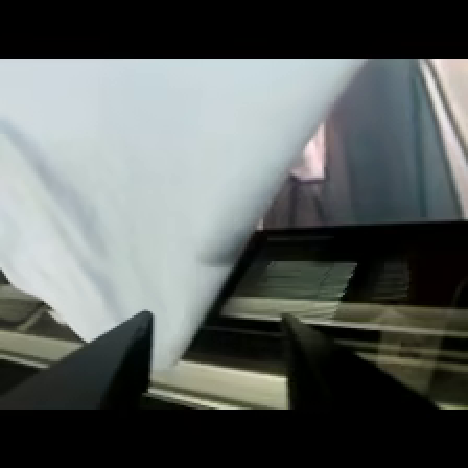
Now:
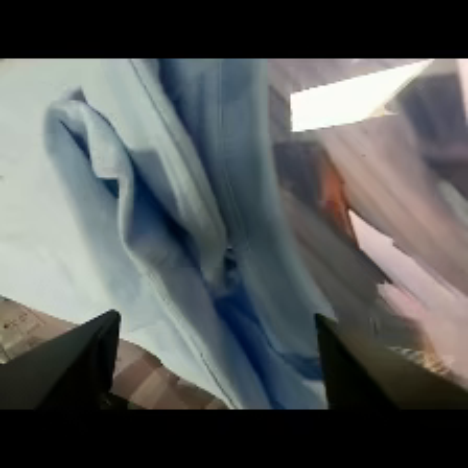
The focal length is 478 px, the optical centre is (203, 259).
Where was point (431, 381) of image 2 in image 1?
on the gripper
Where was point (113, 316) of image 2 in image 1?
on the gripper
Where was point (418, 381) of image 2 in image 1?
on the gripper
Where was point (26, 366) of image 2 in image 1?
on the gripper
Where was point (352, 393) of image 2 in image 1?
on the gripper
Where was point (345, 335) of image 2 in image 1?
on the gripper
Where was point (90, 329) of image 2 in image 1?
on the gripper
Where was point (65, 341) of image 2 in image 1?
on the gripper
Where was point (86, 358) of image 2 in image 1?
on the gripper
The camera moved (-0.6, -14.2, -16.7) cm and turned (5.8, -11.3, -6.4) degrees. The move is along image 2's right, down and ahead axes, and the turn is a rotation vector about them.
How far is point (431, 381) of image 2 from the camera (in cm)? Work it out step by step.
In image 1: it moves with the camera, so can't triangulate
Estimated depth ≈ 11.1 cm
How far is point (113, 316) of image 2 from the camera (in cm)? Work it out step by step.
In image 1: it moves with the camera, so can't triangulate
Estimated depth ≈ 16.0 cm
